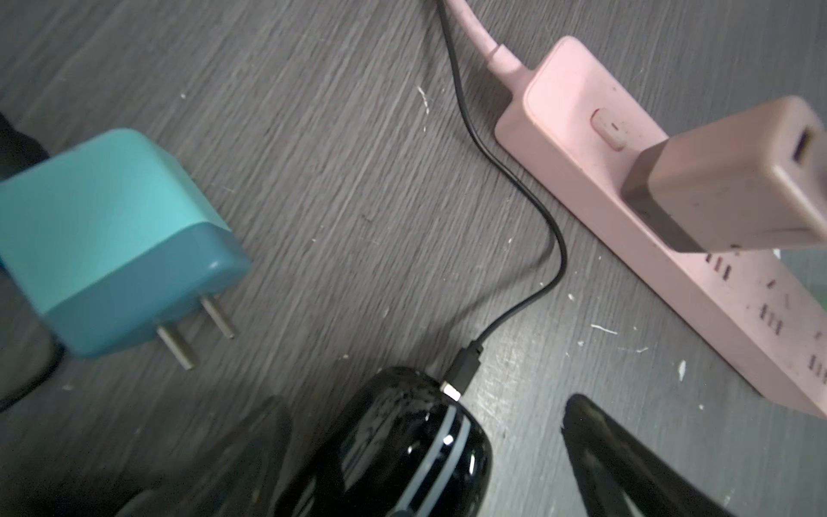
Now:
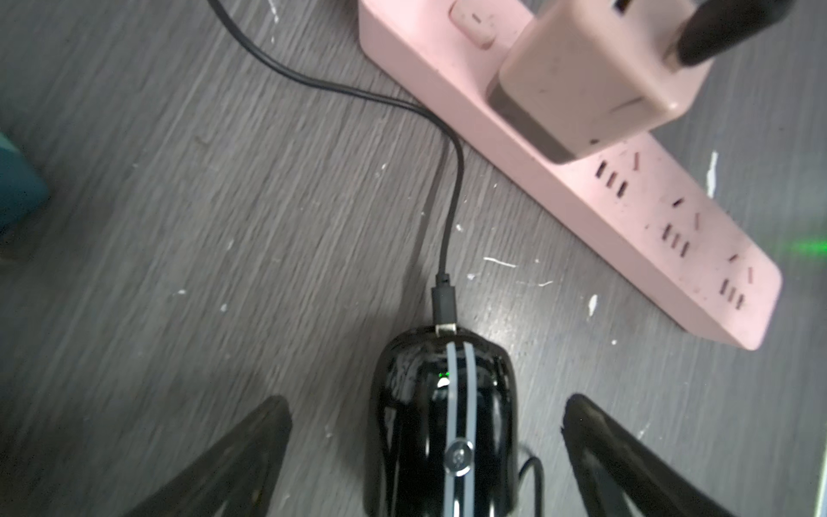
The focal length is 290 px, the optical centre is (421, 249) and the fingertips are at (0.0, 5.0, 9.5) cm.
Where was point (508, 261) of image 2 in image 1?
[611, 328]
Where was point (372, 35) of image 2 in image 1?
[518, 132]
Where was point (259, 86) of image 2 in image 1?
[413, 169]
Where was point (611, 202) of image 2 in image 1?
[719, 284]
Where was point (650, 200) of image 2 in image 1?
[750, 283]
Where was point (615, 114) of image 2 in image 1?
[770, 234]
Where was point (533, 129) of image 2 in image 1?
[667, 226]
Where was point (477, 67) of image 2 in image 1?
[612, 166]
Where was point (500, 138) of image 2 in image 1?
[625, 225]
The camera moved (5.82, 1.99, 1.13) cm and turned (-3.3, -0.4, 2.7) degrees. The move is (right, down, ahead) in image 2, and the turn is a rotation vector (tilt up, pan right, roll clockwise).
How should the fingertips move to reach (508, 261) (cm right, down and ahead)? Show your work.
Same point in image 1: (611, 328)
Lens distortion: small
Without the rotation = (611, 328) rotated by (3.3, 0.4, -2.7) degrees = (615, 302)
Disparity in x = 615 − 508 = 107 px
Pixels from centre = 615 − 421 = 194 px
Depth = (focal length × move right − pixels from centre × move ahead) ÷ disparity = (290 × 5.82 − 194 × 1.13) ÷ 107 = (1687.8 − 219.22) ÷ 107 = 1468.58 ÷ 107 = 13.7 cm
Right of the camera = (x − centre x) × depth ÷ focal length = (508 − 421) × 13.7 ÷ 290 = 4.1 cm
Down from the camera = (y − centre y) × depth ÷ focal length = (261 − 249) × 13.7 ÷ 290 = 0.6 cm
From the fingertips = (right, down, depth) − fingertips = (4.1, 0.6, 13.7) − (0.0, 5.0, 9.5) = (4.1, -4.4, 4.2) cm
Would closing now pinch that exact spot? no
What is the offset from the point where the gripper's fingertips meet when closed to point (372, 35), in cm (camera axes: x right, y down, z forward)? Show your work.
Same point in image 1: (518, 132)
Lens distortion: small
Without the rotation = (518, 132) rotated by (3.3, 0.4, -2.7) degrees = (517, 107)
Disparity in x = 517 − 372 = 145 px
Pixels from centre = 517 − 421 = 96 px
Depth = (focal length × move right − pixels from centre × move ahead) ÷ disparity = (290 × 5.82 − 96 × 1.13) ÷ 145 = (1687.8 − 108.48) ÷ 145 = 1579.32 ÷ 145 = 10.9 cm
Right of the camera ≈ -1.8 cm
Down from the camera ≈ -7.5 cm
From the fingertips = (right, down, depth) − fingertips = (-1.8, -7.5, 10.9) − (0.0, 5.0, 9.5) = (-1.8, -12.5, 1.4) cm
Would closing now pinch that exact spot? no
